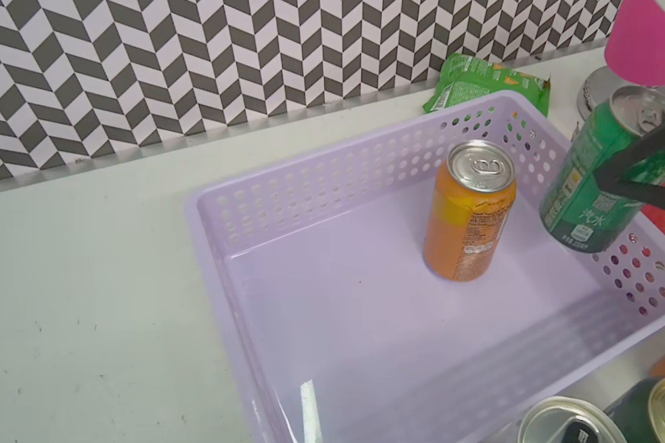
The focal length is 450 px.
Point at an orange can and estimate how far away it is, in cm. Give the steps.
Location: (477, 176)
Endpoints: (458, 280), (484, 141)
Apparent span = √((484 − 458)² + (280 − 141)²) = 141 px
Physical span ≈ 12.0 cm
Depth = focal length × physical span ÷ apparent span = 450 × 12.0 ÷ 141 = 38.3 cm
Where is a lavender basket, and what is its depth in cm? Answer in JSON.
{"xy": [387, 362], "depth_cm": 38.0}
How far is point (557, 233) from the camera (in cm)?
39.0
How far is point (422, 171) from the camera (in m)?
0.495
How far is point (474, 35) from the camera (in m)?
0.602
